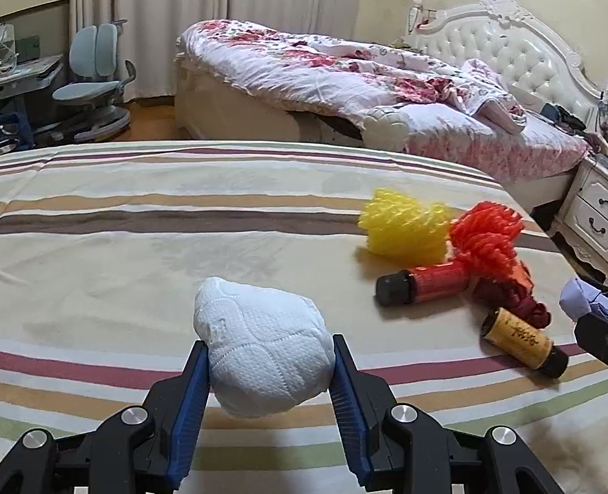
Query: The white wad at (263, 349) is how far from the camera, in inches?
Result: 3.8 inches
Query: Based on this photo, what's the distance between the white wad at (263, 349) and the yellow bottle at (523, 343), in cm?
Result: 18.0 centimeters
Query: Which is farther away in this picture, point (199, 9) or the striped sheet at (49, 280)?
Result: point (199, 9)
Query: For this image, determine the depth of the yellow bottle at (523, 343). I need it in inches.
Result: 7.2 inches
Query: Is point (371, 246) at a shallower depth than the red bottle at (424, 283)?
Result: no
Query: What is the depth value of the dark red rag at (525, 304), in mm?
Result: 203 millimeters
